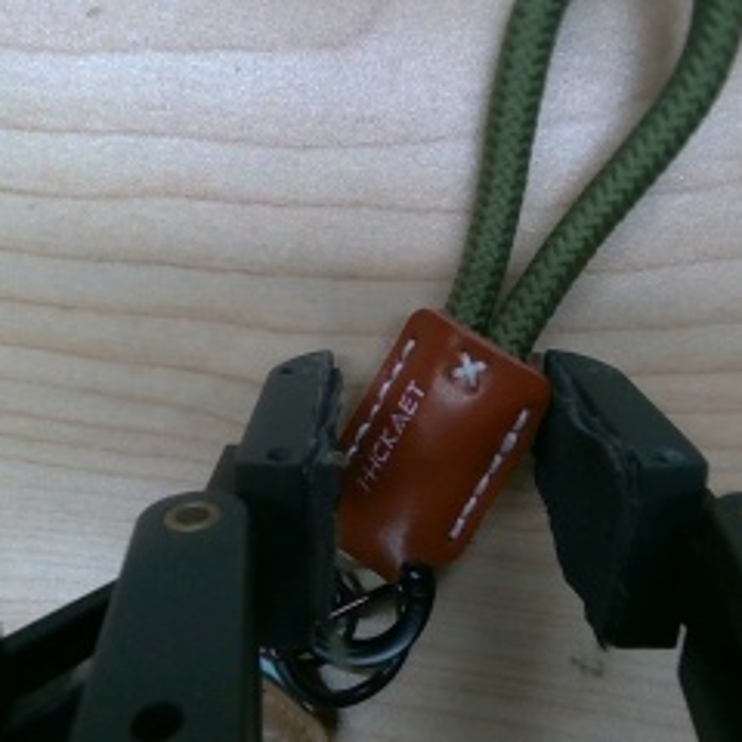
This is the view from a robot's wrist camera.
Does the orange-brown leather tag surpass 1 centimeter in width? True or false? True
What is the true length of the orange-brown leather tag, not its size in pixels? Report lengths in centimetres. 3.2
